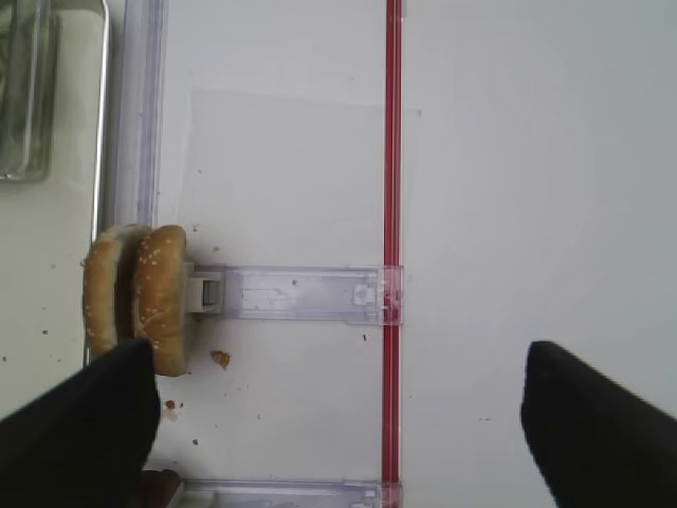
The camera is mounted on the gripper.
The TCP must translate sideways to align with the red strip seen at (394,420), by 1.4 in right.
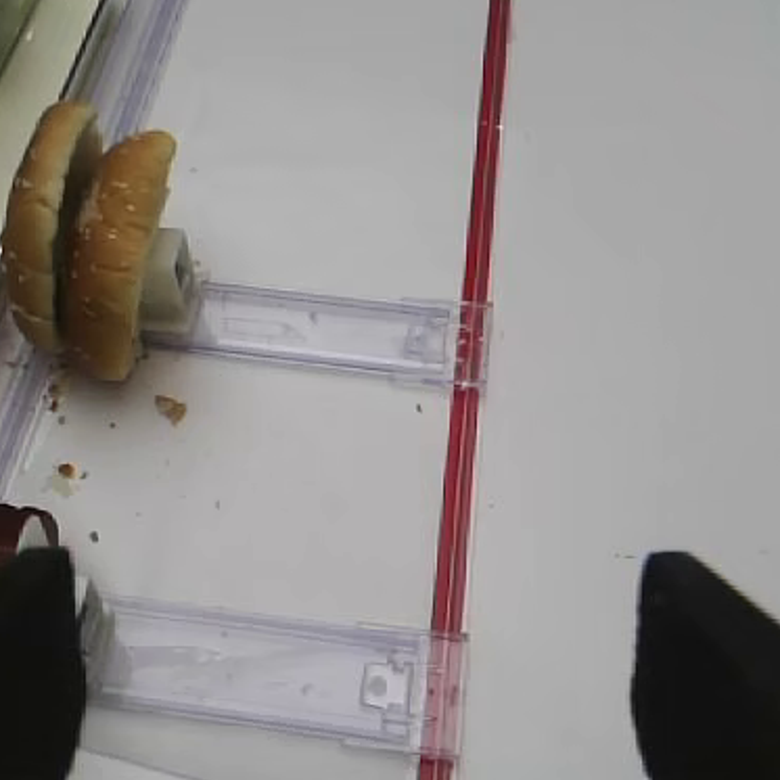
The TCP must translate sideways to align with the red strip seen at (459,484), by 1.5 in right.
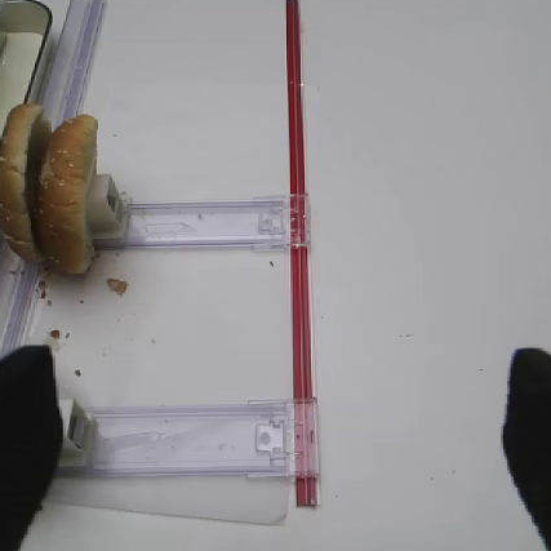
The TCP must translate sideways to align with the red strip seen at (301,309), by 0.5 in right.
